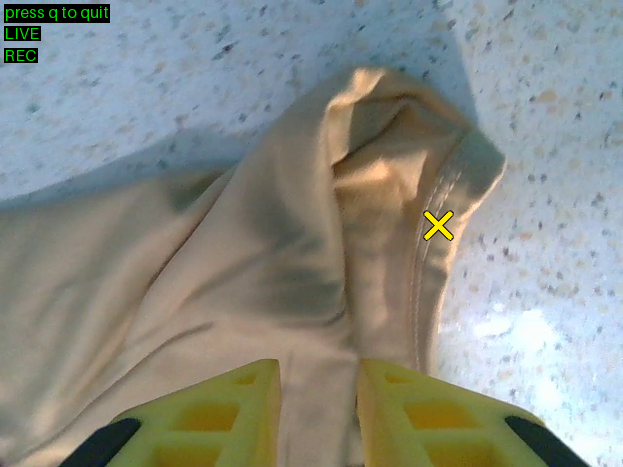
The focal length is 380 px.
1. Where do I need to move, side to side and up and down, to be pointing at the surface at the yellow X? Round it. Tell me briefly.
I'd say 0.04 m right and 0.02 m up.
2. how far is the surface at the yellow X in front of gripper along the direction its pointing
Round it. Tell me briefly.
The surface at the yellow X: 0.04 m.
